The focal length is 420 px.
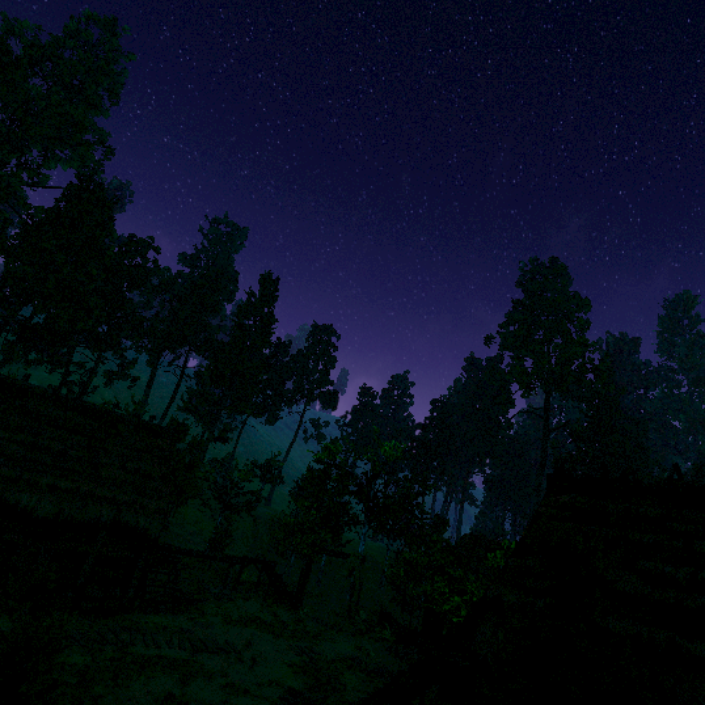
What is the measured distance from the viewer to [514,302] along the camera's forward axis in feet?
221

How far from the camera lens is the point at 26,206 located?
5813cm

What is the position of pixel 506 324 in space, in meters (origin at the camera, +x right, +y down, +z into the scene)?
(27.33, -5.04, 72.21)

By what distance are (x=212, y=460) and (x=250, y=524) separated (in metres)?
17.6

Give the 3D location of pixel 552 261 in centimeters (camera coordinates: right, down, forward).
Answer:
(3535, -1609, 7107)

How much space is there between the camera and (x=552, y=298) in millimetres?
66332

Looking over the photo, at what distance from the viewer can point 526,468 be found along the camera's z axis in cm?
7033

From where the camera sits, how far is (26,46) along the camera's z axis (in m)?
54.3

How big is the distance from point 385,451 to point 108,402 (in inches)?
1349

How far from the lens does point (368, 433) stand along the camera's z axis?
2926 inches

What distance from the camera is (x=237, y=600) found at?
76.1 feet

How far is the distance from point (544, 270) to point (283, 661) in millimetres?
70782

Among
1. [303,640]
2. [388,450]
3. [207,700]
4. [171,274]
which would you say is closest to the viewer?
[207,700]

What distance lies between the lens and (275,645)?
59.2ft

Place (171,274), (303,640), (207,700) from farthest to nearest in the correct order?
(171,274) → (303,640) → (207,700)

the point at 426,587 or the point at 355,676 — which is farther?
the point at 426,587

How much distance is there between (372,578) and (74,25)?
3337 inches

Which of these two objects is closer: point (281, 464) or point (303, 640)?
point (303, 640)

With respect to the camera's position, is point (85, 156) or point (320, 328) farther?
point (320, 328)

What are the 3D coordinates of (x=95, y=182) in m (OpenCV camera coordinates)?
(-26.99, -17.99, 45.12)

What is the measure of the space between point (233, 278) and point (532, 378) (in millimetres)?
49645

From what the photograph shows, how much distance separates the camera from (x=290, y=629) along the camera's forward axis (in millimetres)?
20991

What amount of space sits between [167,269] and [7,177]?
819 inches
